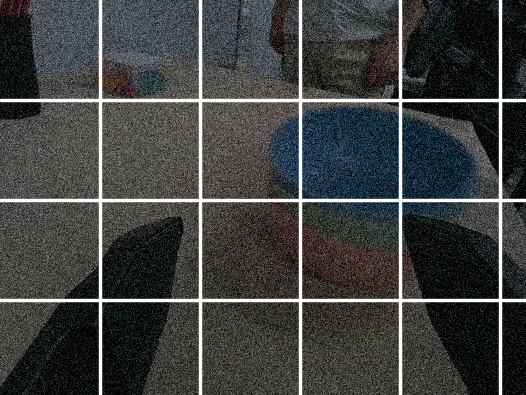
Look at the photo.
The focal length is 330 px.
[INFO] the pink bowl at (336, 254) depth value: 7.9 inches
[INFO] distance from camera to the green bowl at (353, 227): 7.2 inches
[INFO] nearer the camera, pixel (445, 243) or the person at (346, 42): Pixel (445, 243)
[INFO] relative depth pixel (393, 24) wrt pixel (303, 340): 28.2 inches
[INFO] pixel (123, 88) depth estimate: 22.7 inches
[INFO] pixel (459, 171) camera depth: 8.7 inches
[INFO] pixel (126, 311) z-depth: 2.5 inches
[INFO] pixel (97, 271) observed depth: 2.6 inches
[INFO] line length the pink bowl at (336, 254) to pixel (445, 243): 4.8 inches
